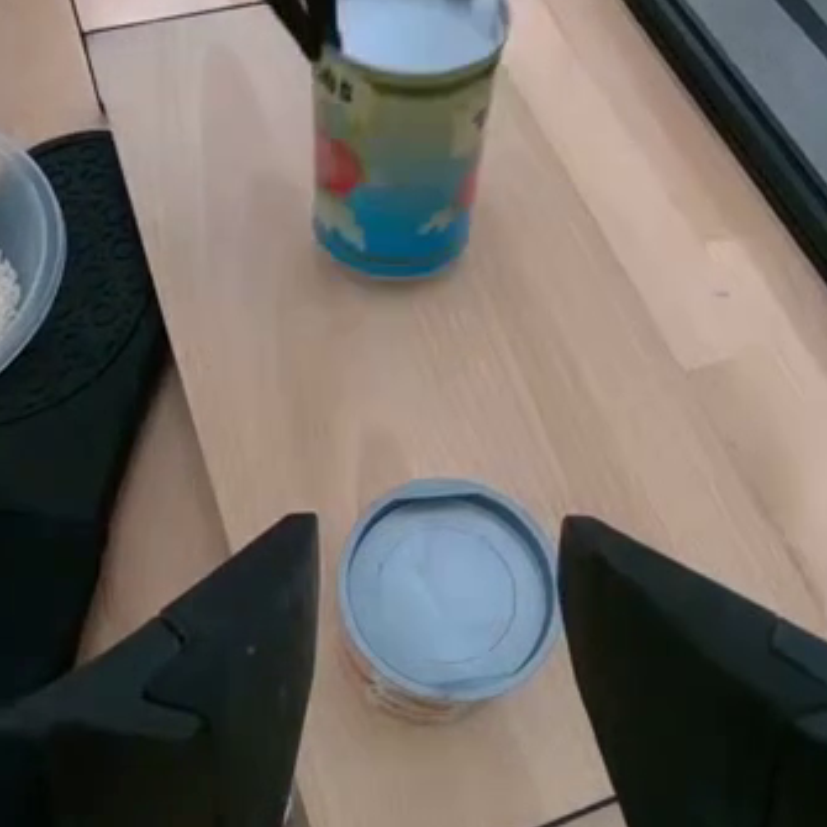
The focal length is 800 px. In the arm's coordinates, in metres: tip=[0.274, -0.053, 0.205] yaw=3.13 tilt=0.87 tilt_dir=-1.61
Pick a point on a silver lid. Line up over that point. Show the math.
Silver lid: pixel (445, 573)
Going straight down, the gripper lands at: (379, 745)
Offset right in the picture ≈ 0.017 m
Offset up in the picture ≈ 0.038 m
Picture right, in the arm's axes = (cos(yaw), sin(yaw)) = (cos(3.13), sin(3.13)) = (-1.000, 0.012)
Picture up, in the arm's axes = (-sin(yaw), cos(yaw)) = (-0.012, -1.000)
Move = offset right · picture right + offset up · picture up = 0.017 · (-1.000, 0.012) + 0.038 · (-0.012, -1.000) = (-0.017, -0.038) m
Goal = tip + move = (0.274, -0.053) + (-0.017, -0.038) = (0.257, -0.091) m
Distance to move = √((-0.017)² + (-0.038)²) = 0.042 m
Already lined up (within 0.02 m)? 0.042 ≥ 0.02, so no
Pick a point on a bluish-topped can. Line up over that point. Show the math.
Bluish-topped can: pixel (411, 70)
Going straight down, the gripper lands at: (379, 745)
Offset right in the picture ≈ 0.006 m
Offset up in the picture ≈ 0.188 m
Picture right, in the arm's axes = (cos(yaw), sin(yaw)) = (cos(3.13), sin(3.13)) = (-1.000, 0.012)
Picture up, in the arm's axes = (-sin(yaw), cos(yaw)) = (-0.012, -1.000)
Move = offset right · picture right + offset up · picture up = 0.006 · (-1.000, 0.012) + 0.188 · (-0.012, -1.000) = (-0.008, -0.188) m
Goal = tip + move = (0.274, -0.053) + (-0.008, -0.188) = (0.266, -0.241) m
Distance to move = √((-0.008)² + (-0.188)²) = 0.188 m
Already lined up (within 0.02 m)? 0.188 ≥ 0.02, so no
